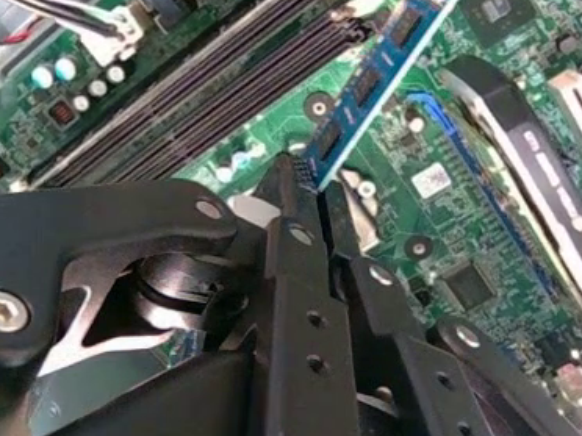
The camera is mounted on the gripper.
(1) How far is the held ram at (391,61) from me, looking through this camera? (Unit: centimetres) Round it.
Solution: about 16 centimetres
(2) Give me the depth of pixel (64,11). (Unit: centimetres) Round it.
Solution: about 18 centimetres
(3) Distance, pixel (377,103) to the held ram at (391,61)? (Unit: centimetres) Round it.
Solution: about 1 centimetre
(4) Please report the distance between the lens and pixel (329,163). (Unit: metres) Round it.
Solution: about 0.17 metres
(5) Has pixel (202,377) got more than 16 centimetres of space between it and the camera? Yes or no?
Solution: no
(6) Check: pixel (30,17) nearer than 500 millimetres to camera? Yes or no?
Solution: yes
